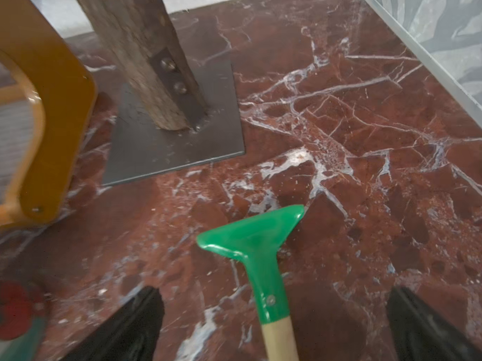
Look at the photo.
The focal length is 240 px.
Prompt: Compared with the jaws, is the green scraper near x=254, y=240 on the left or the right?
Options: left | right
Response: left

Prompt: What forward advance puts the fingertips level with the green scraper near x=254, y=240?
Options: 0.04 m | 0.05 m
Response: 0.05 m

